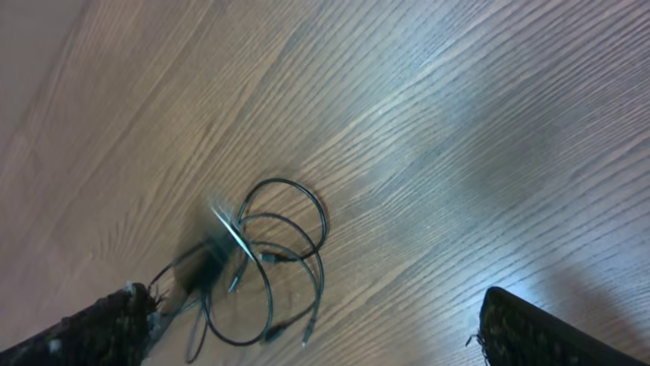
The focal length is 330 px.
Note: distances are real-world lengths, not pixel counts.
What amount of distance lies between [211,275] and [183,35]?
1.096 feet

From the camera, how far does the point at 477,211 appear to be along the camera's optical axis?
0.338 meters

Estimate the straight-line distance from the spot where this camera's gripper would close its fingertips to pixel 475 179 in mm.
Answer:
286

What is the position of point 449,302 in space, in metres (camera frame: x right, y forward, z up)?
(0.143, 0.369, -0.136)

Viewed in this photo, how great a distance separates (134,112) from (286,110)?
248mm

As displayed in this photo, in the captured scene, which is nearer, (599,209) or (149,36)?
(599,209)

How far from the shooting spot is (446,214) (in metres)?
0.350

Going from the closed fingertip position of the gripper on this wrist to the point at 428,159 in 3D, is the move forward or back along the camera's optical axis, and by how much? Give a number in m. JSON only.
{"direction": "forward", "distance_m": 0.250}

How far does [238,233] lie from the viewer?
0.455 meters

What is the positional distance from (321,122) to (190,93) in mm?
189

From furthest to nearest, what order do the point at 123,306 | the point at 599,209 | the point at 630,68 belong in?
the point at 599,209 → the point at 630,68 → the point at 123,306

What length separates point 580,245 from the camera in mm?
311

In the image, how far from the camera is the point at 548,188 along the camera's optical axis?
31.1 cm

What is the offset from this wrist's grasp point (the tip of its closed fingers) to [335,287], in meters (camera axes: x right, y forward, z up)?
(0.017, 0.323, -0.099)

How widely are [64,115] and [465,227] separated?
621 mm

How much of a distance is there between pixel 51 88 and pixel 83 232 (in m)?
0.246

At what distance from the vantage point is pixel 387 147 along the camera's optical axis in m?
0.357

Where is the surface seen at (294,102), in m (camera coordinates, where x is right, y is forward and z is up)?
(-0.033, 0.384, 0.092)

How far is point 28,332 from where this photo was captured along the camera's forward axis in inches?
28.55

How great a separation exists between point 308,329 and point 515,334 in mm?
407

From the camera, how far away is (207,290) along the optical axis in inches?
19.65

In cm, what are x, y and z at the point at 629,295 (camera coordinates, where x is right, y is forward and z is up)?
(28.7, 30.6, -10.6)

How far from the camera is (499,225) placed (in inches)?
13.13

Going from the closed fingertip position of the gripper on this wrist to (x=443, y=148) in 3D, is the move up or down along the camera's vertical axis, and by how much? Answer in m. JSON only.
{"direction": "up", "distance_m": 0.068}

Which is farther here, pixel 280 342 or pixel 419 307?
pixel 280 342

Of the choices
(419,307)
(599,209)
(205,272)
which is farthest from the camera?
(205,272)

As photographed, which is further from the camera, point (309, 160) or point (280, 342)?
point (280, 342)
